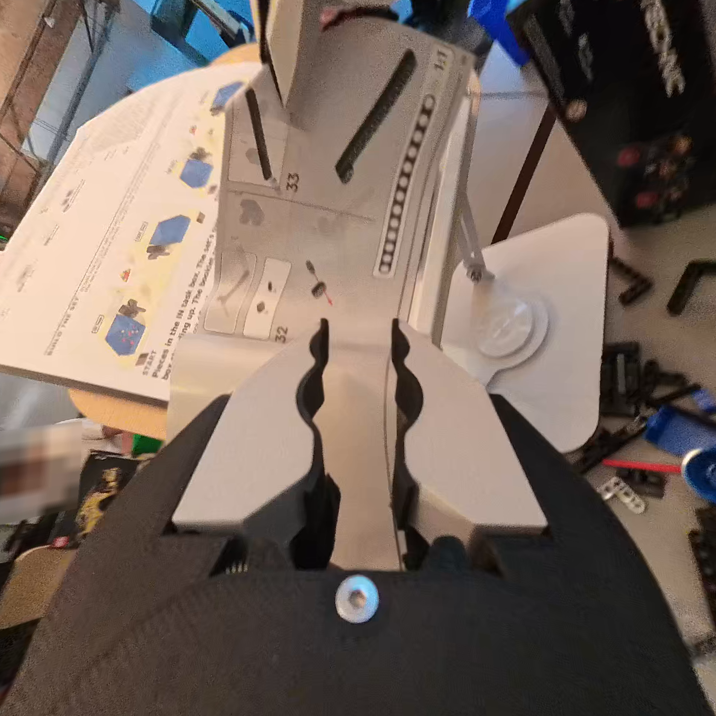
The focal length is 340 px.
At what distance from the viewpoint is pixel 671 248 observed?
265 millimetres

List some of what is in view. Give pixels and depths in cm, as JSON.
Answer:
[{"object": "grey instruction booklet", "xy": [341, 216], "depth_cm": 20.1}, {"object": "black set box", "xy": [615, 84], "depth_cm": 20.0}, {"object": "white stand", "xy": [549, 305], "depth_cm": 32.2}]

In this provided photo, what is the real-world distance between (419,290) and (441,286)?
13 millimetres

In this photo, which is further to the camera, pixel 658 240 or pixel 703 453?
pixel 658 240

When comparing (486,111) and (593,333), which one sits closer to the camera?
(593,333)

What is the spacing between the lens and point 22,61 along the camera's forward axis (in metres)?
4.48

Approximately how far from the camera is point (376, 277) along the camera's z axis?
20.7 centimetres

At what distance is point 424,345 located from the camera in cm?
11.5

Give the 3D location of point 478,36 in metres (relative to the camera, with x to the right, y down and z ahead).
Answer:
(0.713, -1.891, 2.032)

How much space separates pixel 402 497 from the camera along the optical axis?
7.3 cm

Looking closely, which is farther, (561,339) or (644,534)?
(561,339)

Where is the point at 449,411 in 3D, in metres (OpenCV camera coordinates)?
(0.024, 0.014, 0.088)

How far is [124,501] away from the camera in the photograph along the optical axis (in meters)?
0.07

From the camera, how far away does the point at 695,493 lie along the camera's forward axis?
0.21 m

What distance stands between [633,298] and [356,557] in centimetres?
28.1

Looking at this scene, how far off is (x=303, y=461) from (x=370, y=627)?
34 millimetres

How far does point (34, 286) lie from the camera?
26.9 centimetres

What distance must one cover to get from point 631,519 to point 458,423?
23.4 centimetres
